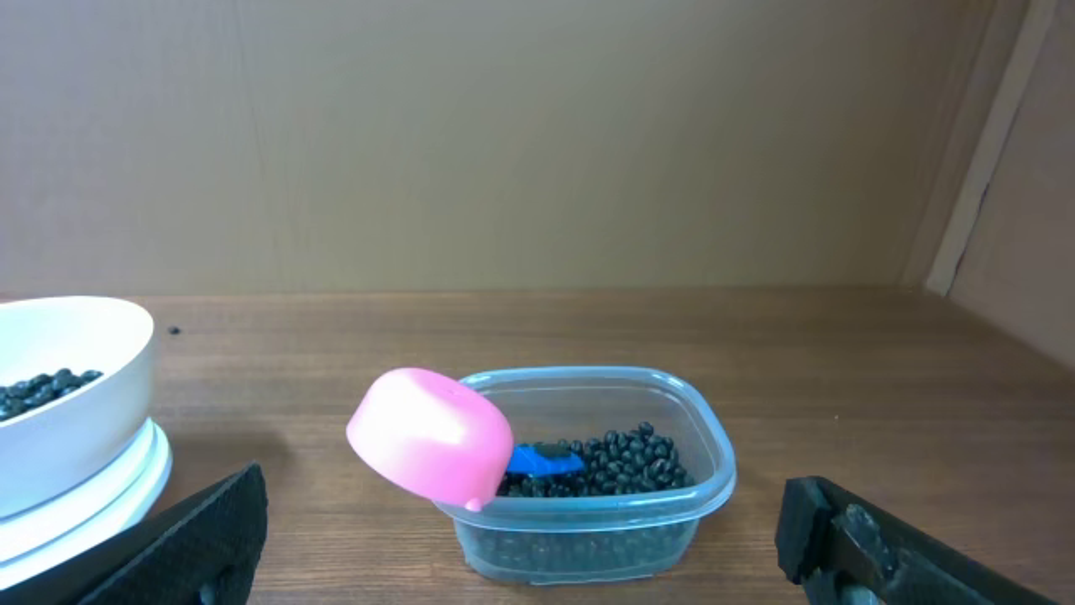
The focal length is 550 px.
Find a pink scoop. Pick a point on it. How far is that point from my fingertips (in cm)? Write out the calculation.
Where the fingertips would meet: pixel (530, 501), depth ~ 9.5 cm
Pink scoop: pixel (430, 437), depth ~ 21.7 cm
Forward = object depth - fingertip depth = 21.7 - 9.5 = 12.2 cm
Right of the fingertips ~ -4.0 cm
Down from the fingertips ~ 1.9 cm
Total distance = sqrt(forward**2 + right**2 + down**2) = sqrt(12.2**2 + (-4.0)**2 + 1.9**2) = 13.0 cm
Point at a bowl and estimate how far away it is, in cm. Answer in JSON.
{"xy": [79, 333], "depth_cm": 36.8}
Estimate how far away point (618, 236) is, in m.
0.624
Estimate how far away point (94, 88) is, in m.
0.528
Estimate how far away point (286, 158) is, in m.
0.566
